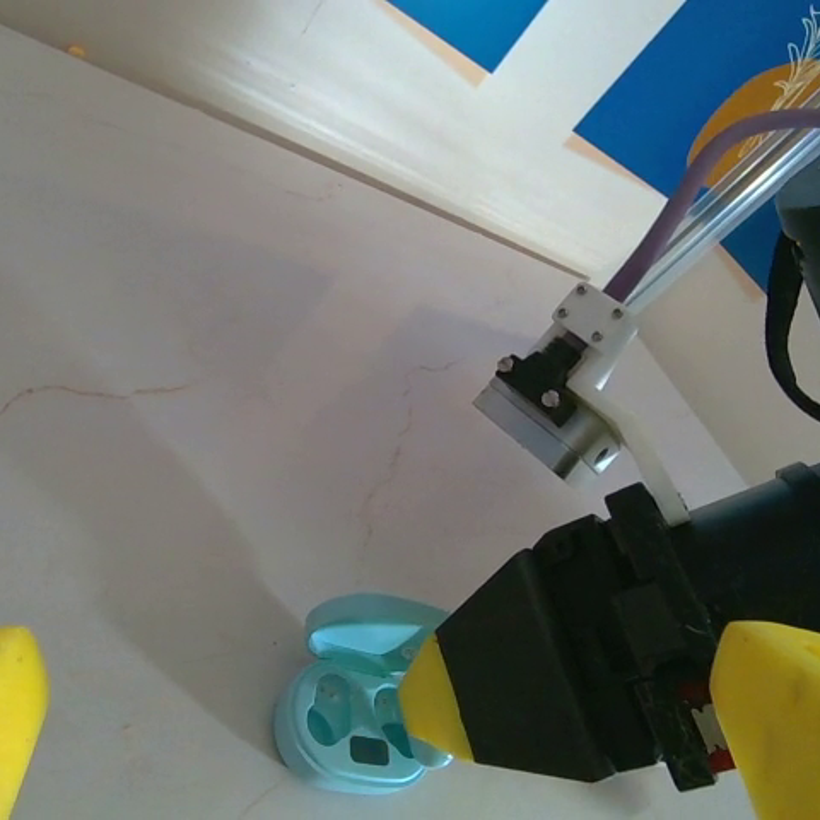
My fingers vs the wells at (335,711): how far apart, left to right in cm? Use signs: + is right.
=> -1.3
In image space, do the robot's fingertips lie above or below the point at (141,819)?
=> Above.
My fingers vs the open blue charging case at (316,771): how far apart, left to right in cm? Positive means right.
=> -1.8
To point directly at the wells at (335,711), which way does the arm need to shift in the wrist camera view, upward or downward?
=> down
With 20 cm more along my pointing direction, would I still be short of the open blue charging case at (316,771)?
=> No.
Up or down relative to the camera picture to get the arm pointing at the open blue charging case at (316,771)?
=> down
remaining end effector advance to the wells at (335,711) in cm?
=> 9.0
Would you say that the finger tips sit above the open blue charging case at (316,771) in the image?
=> Yes.
